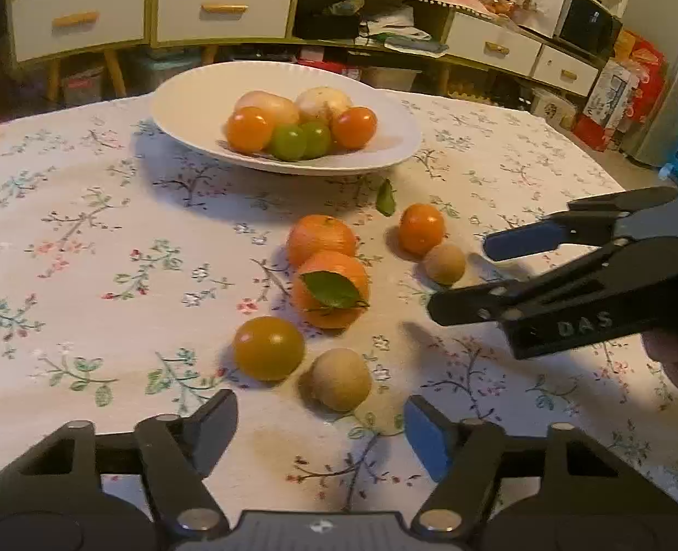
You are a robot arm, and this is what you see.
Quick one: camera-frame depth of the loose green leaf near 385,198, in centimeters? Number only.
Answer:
29.9
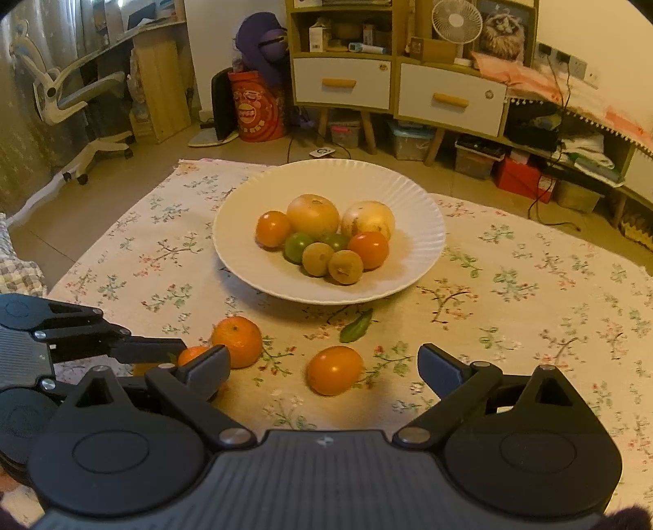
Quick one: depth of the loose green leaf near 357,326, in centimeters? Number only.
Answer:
23.5
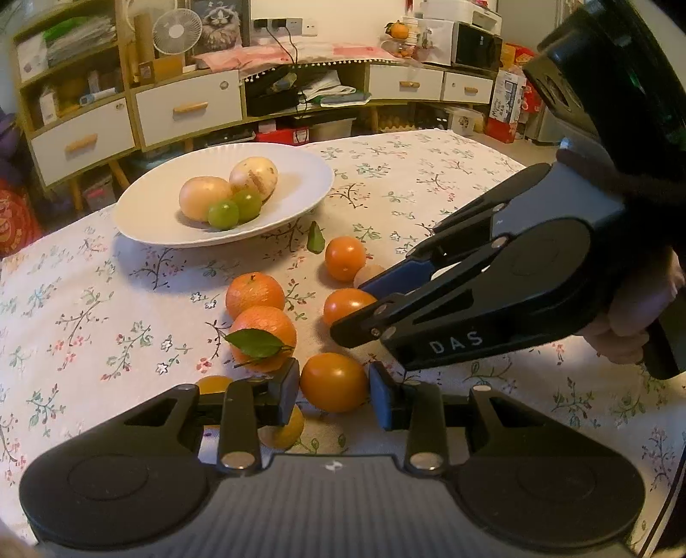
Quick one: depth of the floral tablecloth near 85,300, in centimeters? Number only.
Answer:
21.0
